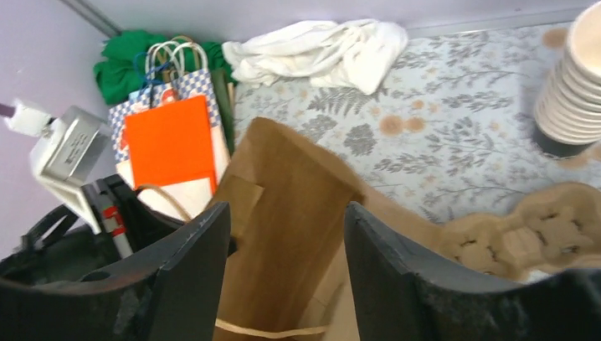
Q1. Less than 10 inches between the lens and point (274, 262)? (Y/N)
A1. N

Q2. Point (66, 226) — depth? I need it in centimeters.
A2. 23.7 centimeters

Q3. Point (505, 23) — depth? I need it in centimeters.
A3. 63.1 centimeters

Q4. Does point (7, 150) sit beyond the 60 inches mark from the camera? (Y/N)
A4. N

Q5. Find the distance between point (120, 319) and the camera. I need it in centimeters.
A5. 5.4 centimeters

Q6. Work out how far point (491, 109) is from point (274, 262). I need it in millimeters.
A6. 454 millimeters

